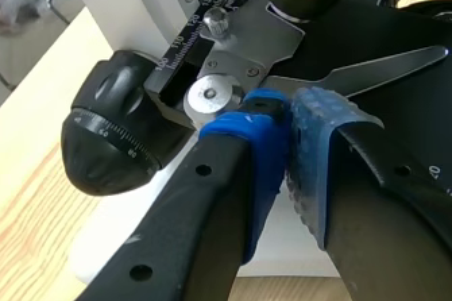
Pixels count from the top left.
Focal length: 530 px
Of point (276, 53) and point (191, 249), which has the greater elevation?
point (191, 249)

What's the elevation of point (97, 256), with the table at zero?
~0.049 meters

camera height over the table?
~0.312 meters

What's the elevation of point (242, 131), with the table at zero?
~0.224 meters

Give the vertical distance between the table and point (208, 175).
~0.232 meters

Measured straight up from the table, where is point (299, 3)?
~0.210 meters

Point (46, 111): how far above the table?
~0.000 meters

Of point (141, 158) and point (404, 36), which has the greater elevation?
point (404, 36)

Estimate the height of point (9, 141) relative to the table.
~0.000 meters

